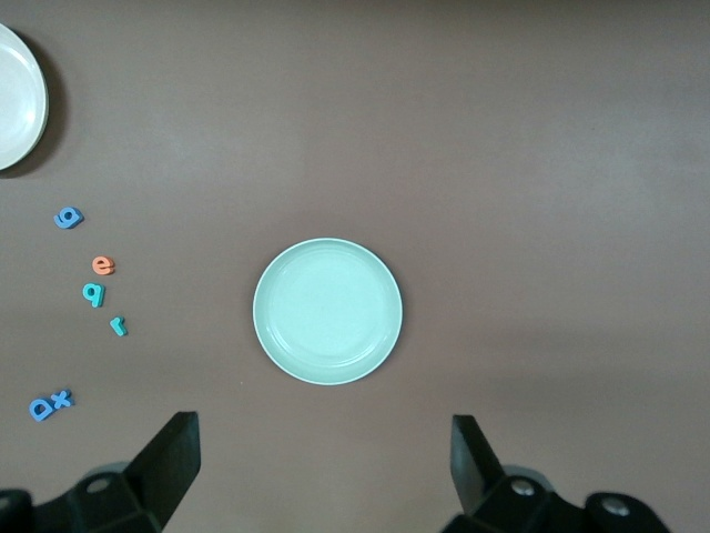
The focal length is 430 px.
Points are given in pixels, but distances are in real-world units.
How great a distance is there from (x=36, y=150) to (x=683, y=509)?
1.039m

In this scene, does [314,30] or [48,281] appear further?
[48,281]

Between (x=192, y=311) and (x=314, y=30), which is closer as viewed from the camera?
(x=314, y=30)

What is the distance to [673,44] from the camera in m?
0.542

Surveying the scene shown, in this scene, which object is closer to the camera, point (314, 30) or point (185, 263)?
point (314, 30)

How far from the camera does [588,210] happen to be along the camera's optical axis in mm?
568

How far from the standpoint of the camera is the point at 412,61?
1.820 feet

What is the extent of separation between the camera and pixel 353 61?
21.95 inches

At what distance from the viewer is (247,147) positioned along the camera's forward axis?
0.575m

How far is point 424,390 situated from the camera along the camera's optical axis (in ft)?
1.981

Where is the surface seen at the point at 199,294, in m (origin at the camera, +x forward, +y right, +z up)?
(0.601, -0.222, -0.037)

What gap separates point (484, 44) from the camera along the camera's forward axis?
0.549 meters

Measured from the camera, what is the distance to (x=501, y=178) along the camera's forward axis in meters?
0.567

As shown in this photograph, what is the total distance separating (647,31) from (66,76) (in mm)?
763

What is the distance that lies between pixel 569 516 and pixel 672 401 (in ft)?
2.098

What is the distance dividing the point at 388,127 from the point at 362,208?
11.2 centimetres

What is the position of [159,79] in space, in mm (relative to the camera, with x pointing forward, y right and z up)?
(569, -265, 252)

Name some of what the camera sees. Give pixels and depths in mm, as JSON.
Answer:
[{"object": "green plate", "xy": [328, 311], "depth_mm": 592}]
